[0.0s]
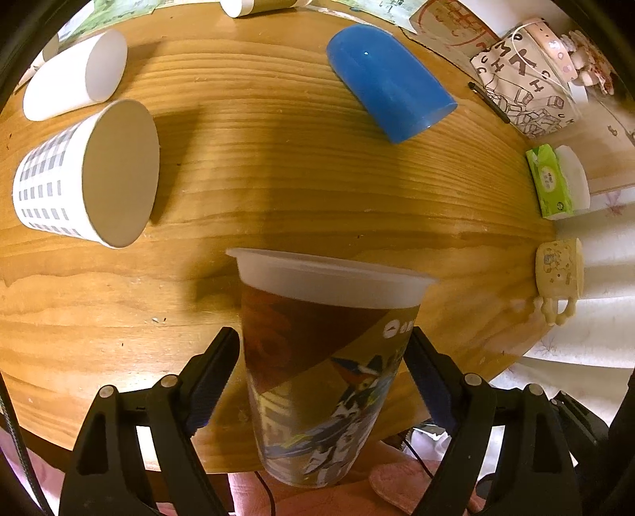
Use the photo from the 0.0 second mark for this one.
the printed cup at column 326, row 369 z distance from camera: 6.3 cm
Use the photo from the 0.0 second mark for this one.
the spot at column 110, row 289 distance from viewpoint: 10.4 cm
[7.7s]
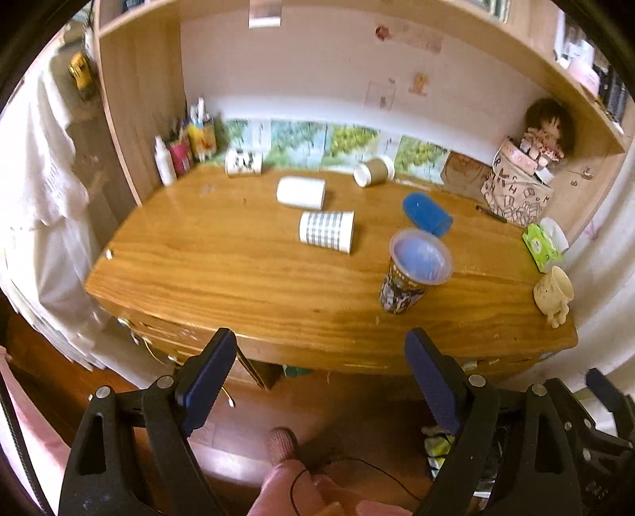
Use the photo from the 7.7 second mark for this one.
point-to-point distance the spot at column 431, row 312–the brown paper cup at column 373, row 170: 33.8 cm
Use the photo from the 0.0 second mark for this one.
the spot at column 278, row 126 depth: 14.4 cm
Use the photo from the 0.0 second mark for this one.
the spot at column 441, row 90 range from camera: 12.2 cm
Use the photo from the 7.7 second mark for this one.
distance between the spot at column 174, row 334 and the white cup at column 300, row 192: 36.3 cm
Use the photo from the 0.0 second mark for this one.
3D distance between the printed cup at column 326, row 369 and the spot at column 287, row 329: 1.5 cm
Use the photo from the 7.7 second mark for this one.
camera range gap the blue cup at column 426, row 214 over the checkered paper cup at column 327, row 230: 6.0 cm
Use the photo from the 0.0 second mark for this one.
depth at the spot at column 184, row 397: 6.3 cm
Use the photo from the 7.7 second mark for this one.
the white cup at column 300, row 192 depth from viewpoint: 44.4 cm
